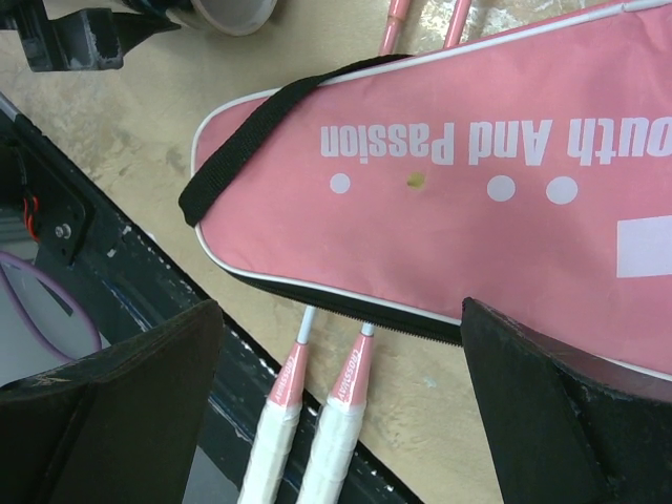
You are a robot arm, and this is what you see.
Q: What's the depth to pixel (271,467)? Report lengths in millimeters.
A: 285 millimeters.
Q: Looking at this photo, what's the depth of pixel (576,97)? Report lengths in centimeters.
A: 16.3 centimeters.
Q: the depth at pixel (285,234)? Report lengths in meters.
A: 0.225 meters.
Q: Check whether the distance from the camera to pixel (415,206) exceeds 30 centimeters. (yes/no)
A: No.
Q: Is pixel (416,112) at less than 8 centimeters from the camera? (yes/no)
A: No.
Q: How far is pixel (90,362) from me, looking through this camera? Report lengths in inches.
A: 3.4 inches.
